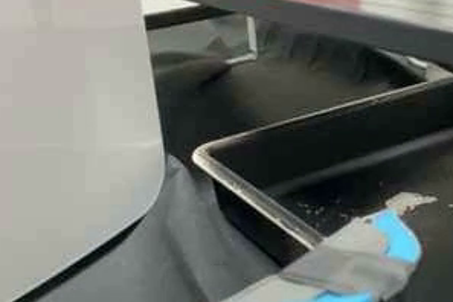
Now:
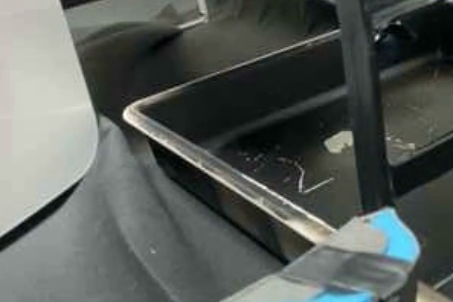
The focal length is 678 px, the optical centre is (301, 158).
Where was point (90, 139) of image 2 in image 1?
[157, 177]
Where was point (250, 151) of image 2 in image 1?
[312, 203]
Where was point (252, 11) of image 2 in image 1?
[303, 53]
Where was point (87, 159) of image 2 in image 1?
[151, 197]
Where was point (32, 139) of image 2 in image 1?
[106, 173]
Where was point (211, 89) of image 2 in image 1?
[278, 137]
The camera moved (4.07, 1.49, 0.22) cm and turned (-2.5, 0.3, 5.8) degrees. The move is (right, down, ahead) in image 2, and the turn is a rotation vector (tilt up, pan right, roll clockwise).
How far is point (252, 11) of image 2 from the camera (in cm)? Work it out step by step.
In image 1: (303, 53)
Lens distortion: small
With the camera's turn undone = (303, 53) rotated by (2.5, -0.3, -5.8) degrees = (287, 23)
Shift in x = 287 − 252 = 35 px
Pixels from centre = 287 − 301 = -14 px
Depth = (focal length × move right − pixels from centre × move ahead) ÷ shift = (678 × 4.07 − (-14) × 0.22) ÷ 35 = (2759.46 − (-3.08)) ÷ 35 = 2762.54 ÷ 35 = 78.9 cm
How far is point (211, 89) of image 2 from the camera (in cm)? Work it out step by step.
In image 1: (278, 137)
Lens distortion: small
With the camera's turn undone = (278, 137) rotated by (2.5, -0.3, -5.8) degrees = (271, 110)
Shift in x = 271 − 211 = 60 px
Pixels from centre = 271 − 301 = -30 px
Depth = (focal length × move right − pixels from centre × move ahead) ÷ shift = (678 × 4.07 − (-30) × 0.22) ÷ 60 = (2759.46 − (-6.6)) ÷ 60 = 2766.06 ÷ 60 = 46.1 cm
